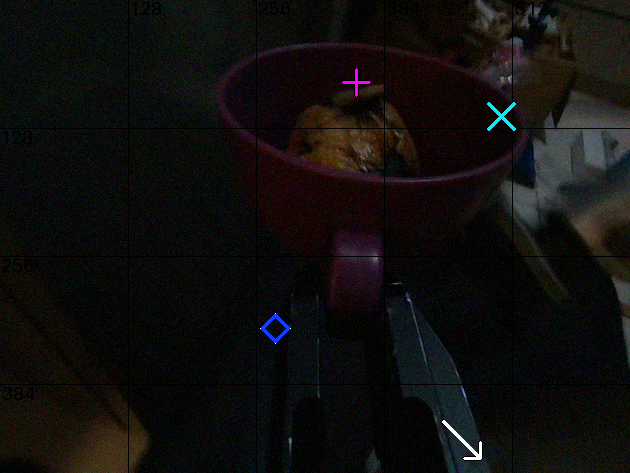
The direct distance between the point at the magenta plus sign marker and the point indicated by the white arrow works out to 141 mm.
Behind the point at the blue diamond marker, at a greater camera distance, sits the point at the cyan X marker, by 47 mm.
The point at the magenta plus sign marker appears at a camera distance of 164 mm.
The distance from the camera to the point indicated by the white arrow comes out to 61 mm.
